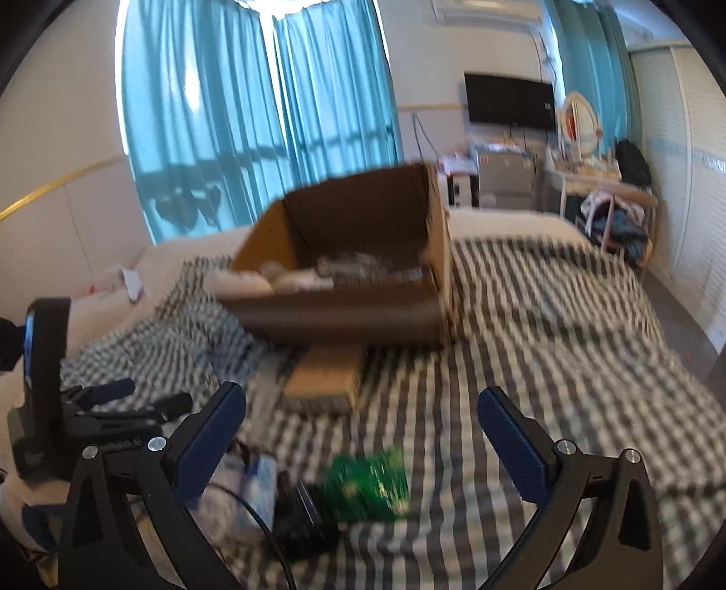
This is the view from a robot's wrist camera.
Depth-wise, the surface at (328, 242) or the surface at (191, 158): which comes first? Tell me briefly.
Pretty sure it's the surface at (328, 242).
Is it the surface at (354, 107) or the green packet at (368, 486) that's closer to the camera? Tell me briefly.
The green packet at (368, 486), by the look of it.
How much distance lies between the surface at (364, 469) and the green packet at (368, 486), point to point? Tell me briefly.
0.6 inches or so.
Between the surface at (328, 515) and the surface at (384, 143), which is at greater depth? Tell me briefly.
The farther one is the surface at (384, 143).
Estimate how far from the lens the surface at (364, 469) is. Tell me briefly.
It's about 7.4 inches away.
